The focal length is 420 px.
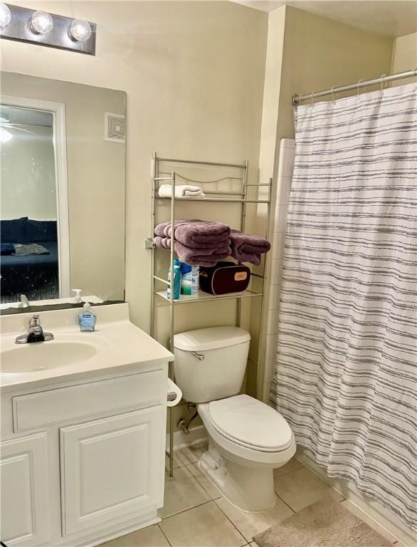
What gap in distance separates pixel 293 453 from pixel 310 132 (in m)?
1.53

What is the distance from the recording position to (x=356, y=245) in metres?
1.90

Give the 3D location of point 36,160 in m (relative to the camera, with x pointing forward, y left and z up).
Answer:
(1.74, 0.71, 0.47)

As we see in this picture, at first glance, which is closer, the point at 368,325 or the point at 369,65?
the point at 368,325

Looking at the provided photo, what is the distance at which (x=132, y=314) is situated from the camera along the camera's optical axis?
83.4 inches

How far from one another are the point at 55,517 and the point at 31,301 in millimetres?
860

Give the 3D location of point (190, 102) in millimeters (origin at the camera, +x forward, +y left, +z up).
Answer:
(2072, 90, 846)

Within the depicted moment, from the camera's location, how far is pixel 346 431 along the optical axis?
197 centimetres

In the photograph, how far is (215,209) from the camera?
2252 millimetres

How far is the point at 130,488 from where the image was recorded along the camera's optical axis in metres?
1.71

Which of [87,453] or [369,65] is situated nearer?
[87,453]

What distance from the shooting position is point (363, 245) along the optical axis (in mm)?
1856

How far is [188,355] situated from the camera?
2.08 m

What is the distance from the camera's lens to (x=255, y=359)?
2443 millimetres

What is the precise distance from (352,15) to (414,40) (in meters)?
0.44

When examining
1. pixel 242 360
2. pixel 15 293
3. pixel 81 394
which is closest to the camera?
pixel 81 394

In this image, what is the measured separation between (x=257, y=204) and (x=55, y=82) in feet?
3.87

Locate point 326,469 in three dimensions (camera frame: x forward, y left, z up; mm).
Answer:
(2078, -587, -972)

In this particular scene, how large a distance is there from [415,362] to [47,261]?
1601mm

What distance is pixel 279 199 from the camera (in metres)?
2.26

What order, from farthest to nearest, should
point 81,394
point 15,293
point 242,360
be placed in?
point 242,360 → point 15,293 → point 81,394

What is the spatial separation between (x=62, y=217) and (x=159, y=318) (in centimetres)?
70

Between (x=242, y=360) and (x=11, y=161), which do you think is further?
(x=242, y=360)
